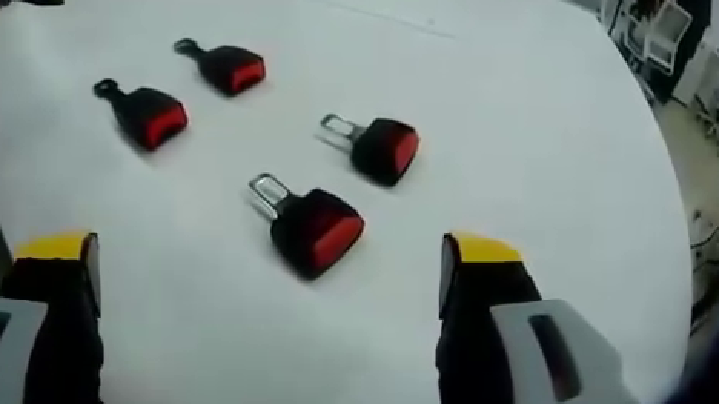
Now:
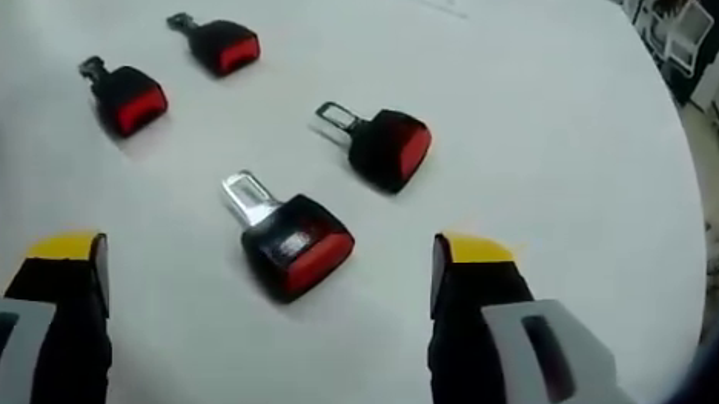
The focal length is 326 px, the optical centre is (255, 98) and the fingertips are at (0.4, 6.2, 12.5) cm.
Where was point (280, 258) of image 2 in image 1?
[306, 241]
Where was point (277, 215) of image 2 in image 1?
[299, 207]
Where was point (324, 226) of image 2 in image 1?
[340, 212]
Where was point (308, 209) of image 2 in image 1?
[324, 200]
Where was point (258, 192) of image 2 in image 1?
[279, 190]
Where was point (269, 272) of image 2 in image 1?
[296, 254]
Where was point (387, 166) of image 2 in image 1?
[385, 165]
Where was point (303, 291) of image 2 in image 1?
[325, 267]
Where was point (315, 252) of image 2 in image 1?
[334, 233]
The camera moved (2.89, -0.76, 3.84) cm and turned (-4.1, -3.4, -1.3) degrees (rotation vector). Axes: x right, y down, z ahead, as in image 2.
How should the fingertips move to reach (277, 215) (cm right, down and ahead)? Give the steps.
Match in image 1: (299, 207)
Lens distortion: small
Corrected for the turn = (299, 207) rotated by (4.1, 3.4, 1.3) degrees = (316, 184)
Disparity in x = 316 - 277 = 39 px
Pixels from centre = 316 - 255 = 61 px
Depth = (focal length * move right - pixels from centre * move ahead) / disparity = (326 * 2.89 - 61 * 3.84) / 39 = (942.14 - 234.24) / 39 = 707.9 / 39 = 18.2 cm
Right of the camera ≈ 1.3 cm
Down from the camera ≈ 6.9 cm
From the fingertips = (right, down, depth) - fingertips = (1.3, 6.9, 18.2) - (0.4, 6.2, 12.5) = (0.9, 0.7, 5.7) cm
If I closed now, would that point be between the fingertips? no
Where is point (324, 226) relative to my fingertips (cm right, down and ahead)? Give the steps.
Match in image 1: (340, 212)
Lens distortion: small
Corrected for the turn = (340, 212) rotated by (4.1, 3.4, 1.3) degrees = (356, 190)
Disparity in y = 190 - 226 = -36 px
Pixels from centre = 190 - 98 = 92 px
Depth = (focal length * move down - pixels from centre * move ahead) / disparity = (326 * (-0.76) - 92 * 3.84) / (-36) = (-247.76 - 353.28) / (-36) = -601.04 / (-36) = 16.7 cm
Right of the camera ≈ 3.8 cm
Down from the camera ≈ 7.1 cm
From the fingertips = (right, down, depth) - fingertips = (3.8, 7.1, 16.7) - (0.4, 6.2, 12.5) = (3.4, 0.9, 4.2) cm
If I closed now, would that point be between the fingertips? no
